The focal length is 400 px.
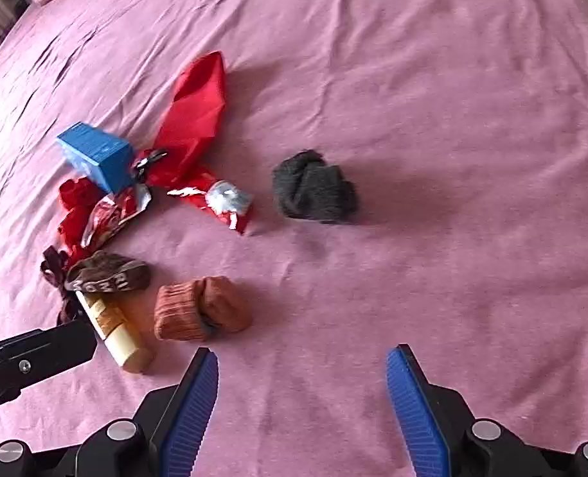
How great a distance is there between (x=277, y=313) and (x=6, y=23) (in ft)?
8.02

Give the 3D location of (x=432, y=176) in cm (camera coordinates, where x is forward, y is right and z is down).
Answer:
(32.0, 11.8, -5.3)

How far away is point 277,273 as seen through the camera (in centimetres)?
32.7

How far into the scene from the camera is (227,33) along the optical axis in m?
0.52

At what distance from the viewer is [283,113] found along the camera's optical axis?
40.8 cm

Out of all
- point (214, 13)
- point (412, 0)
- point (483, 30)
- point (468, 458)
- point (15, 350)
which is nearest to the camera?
point (468, 458)

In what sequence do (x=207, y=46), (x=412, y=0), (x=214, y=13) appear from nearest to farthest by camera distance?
(x=412, y=0)
(x=207, y=46)
(x=214, y=13)

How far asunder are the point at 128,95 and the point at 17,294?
0.34 m

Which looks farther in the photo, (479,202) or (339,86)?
(339,86)

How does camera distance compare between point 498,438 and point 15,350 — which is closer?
point 498,438

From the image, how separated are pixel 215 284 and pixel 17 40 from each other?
5.370 ft

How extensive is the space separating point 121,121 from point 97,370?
35.1 cm

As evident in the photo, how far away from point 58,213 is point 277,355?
0.39m

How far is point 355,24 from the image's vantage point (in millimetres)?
434

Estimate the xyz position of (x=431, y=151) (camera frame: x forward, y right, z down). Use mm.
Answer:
(330, 122, -78)

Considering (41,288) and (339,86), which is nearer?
(339,86)

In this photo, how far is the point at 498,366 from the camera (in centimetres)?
23.9

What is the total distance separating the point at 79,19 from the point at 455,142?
1078 mm

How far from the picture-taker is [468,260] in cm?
28.0

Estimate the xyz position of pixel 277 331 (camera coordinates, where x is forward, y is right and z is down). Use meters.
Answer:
(0.305, -0.013, 0.073)

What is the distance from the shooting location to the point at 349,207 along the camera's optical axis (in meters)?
0.30

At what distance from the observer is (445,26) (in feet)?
1.28

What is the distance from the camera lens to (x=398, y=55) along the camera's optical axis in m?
0.39
